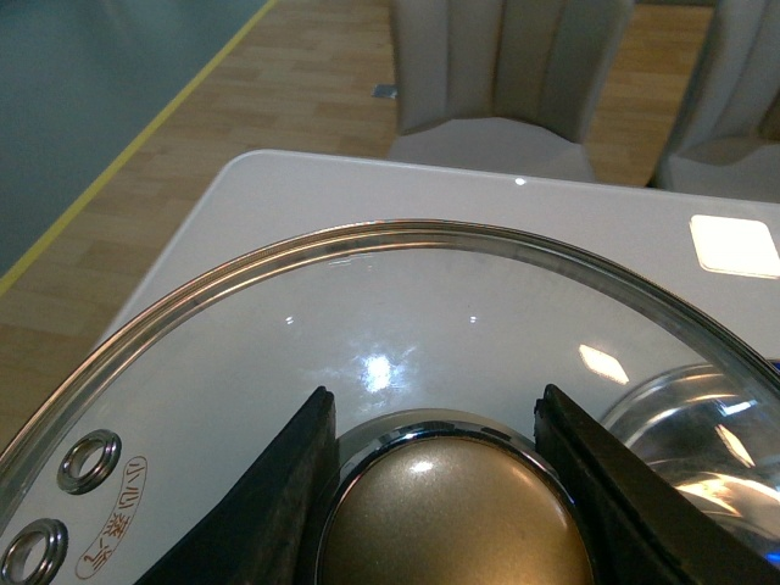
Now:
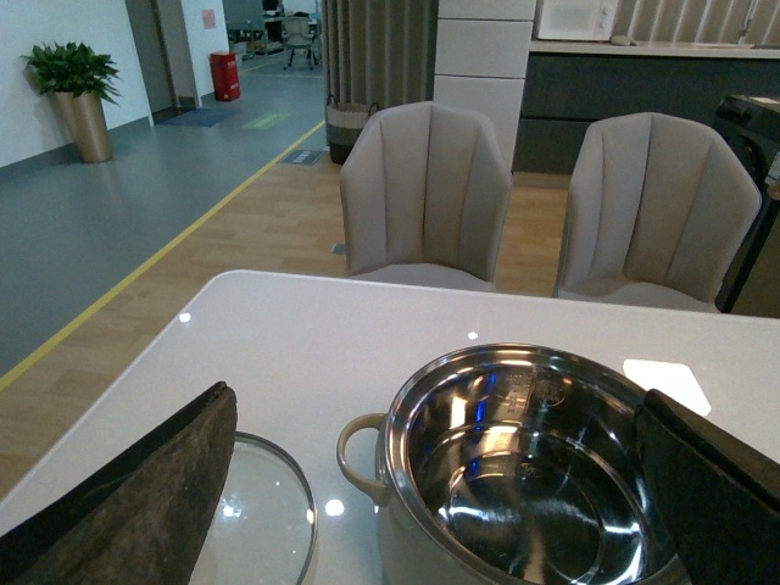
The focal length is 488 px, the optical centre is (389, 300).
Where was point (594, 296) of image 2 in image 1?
[715, 165]
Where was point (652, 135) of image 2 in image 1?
out of view
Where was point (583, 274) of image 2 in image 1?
[705, 134]
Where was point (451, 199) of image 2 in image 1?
[538, 28]
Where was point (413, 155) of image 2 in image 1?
out of view
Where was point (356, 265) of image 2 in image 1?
[407, 122]
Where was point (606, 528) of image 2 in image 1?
out of view
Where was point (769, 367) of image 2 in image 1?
out of view
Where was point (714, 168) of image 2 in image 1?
out of view
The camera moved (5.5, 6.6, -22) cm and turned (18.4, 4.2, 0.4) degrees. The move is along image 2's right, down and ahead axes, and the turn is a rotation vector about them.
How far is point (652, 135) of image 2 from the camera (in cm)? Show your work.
Match in image 1: out of view, so can't triangulate
Depth: about 130.2 cm
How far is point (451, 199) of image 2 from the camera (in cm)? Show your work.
Match in image 1: (538, 28)
Lens distortion: small
Without the rotation = (538, 28) rotated by (-18.4, -4.2, -0.4) degrees = (484, 210)
Disparity in x = 484 - 451 = 33 px
Pixels from centre = 484 - 389 = 95 px
Depth = (focal length * move right - pixels from centre * move ahead) / disparity = (488 * 5.5 - 95 * (-22)) / 33 = (2684 - (-2090)) / 33 = 4774 / 33 = 144.7 cm
